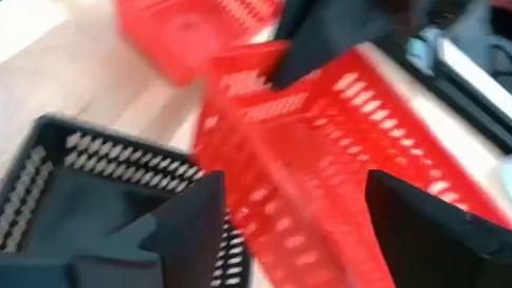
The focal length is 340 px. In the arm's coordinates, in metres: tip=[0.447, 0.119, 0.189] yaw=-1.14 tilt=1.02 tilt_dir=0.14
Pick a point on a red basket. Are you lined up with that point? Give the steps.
Red basket: pixel (295, 140)
Spot straight below the gripper: (286, 191)
Gap right in the picture ≈ 0.036 m
Gap up in the picture ≈ 0.057 m
Picture right, in the arm's axes = (cos(yaw), sin(yaw)) = (cos(-1.14), sin(-1.14)) = (0.418, -0.909)
Picture up, in the arm's axes = (-sin(yaw), cos(yaw)) = (0.909, 0.418)
Move = gap right × picture right + gap up × picture up = 0.036 × (0.418, -0.909) + 0.057 × (0.909, 0.418) = (0.067, -0.009) m
Target = tip + move = (0.447, 0.119) + (0.067, -0.009) = (0.514, 0.110) m
Length of the move = √(0.067² + (-0.009)²) = 0.068 m
Lined up (within 0.02 m)? 0.068 ≥ 0.02, so no
